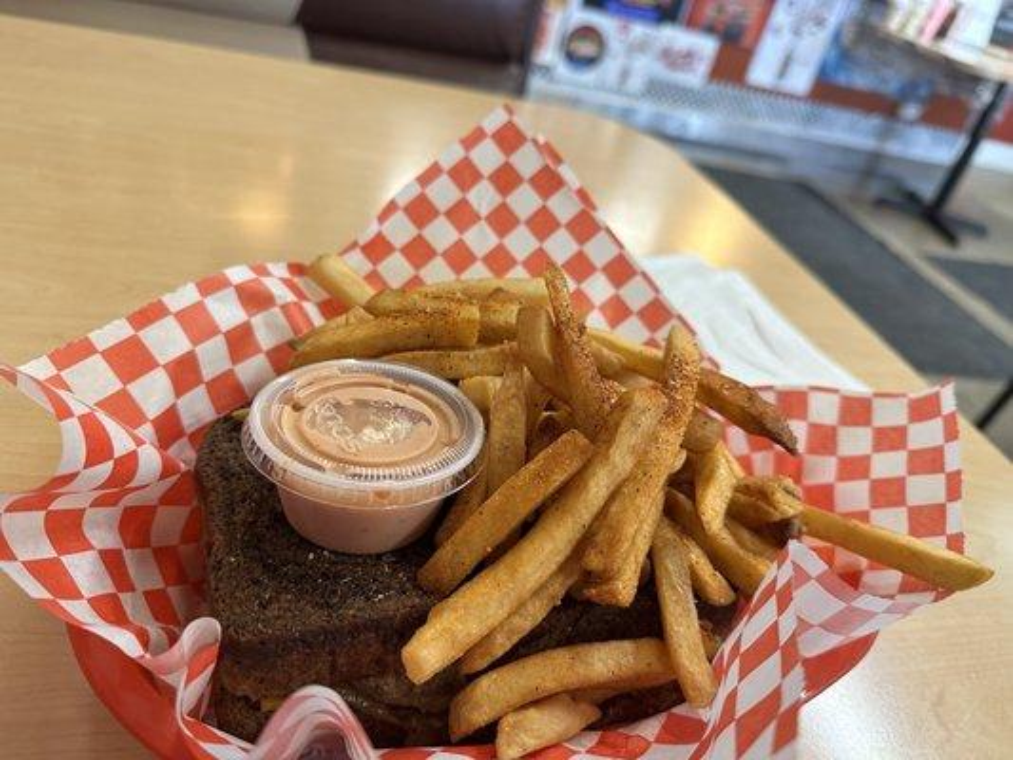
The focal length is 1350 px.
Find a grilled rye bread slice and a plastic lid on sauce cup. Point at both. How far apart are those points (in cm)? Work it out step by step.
Grilled rye bread slice: pixel (346, 614), depth ≈ 36.1 cm
Plastic lid on sauce cup: pixel (362, 449), depth ≈ 38.0 cm
Gap in the image plane ≈ 4.3 cm
Depth gap = 38.0 - 36.1 = 1.9 cm
Straight-line distance = √(gap in the image plane² + depth gap²) = √(4.3² + 1.9²) = 4.7 cm
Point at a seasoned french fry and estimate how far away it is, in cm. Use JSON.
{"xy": [535, 544], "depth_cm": 36.6}
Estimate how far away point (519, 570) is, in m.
0.362
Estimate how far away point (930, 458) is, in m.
0.461
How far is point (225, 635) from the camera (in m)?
0.350
